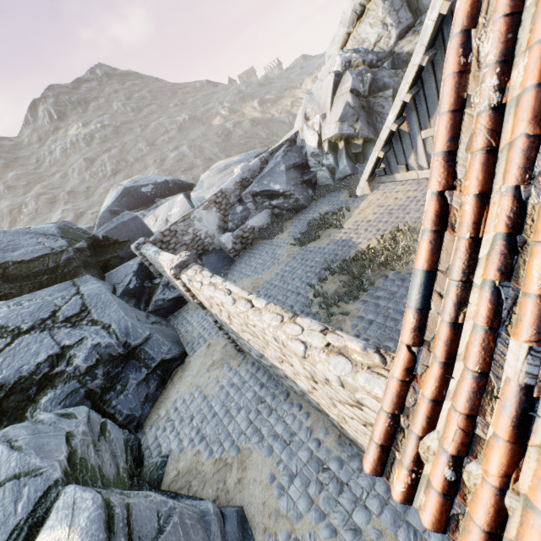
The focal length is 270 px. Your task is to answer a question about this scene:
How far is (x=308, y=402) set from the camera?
213 inches

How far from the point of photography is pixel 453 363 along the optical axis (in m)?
1.45

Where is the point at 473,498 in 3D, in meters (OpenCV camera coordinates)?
(1.00, 1.12, 1.32)

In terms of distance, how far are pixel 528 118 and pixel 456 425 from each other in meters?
1.48

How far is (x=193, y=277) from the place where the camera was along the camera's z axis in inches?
229

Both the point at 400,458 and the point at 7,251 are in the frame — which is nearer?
the point at 400,458

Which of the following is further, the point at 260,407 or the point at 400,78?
the point at 400,78

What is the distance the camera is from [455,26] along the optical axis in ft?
4.94

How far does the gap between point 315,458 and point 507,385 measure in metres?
4.48

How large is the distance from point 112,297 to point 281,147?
38.2 ft

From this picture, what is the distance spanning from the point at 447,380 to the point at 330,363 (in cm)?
109

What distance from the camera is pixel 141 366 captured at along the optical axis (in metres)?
8.15

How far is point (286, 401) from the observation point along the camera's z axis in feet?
19.4

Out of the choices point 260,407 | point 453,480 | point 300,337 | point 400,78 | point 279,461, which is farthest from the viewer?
point 400,78

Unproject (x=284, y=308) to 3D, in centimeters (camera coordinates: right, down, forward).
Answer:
(18, 49, 347)

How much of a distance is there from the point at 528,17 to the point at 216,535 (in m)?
6.23

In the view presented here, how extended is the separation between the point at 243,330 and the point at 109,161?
63.4 m

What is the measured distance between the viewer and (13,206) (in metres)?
48.6

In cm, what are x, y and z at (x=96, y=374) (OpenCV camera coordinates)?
(-473, 282, 737)

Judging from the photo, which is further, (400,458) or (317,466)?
(317,466)

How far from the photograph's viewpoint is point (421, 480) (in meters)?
1.54

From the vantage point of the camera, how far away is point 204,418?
21.7ft

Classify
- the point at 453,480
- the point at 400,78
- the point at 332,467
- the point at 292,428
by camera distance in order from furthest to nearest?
1. the point at 400,78
2. the point at 292,428
3. the point at 332,467
4. the point at 453,480
